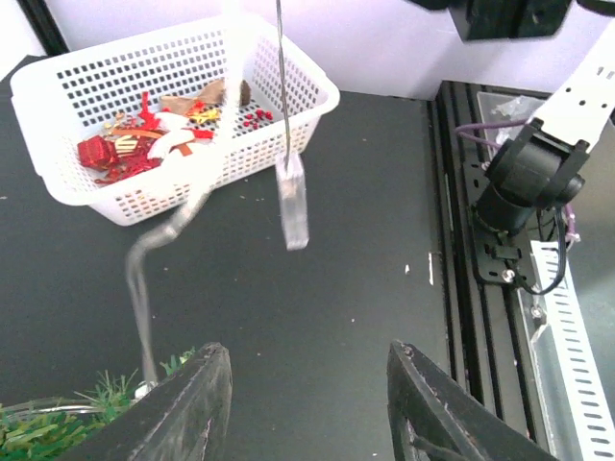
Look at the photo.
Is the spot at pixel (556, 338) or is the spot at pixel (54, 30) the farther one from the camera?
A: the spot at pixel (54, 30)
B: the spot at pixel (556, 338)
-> A
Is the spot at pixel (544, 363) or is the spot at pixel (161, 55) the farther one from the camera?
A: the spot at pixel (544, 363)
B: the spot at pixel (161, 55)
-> B
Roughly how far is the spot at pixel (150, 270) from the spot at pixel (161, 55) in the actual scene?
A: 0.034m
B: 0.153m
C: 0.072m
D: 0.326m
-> D
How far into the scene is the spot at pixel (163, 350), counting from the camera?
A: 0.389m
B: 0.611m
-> A
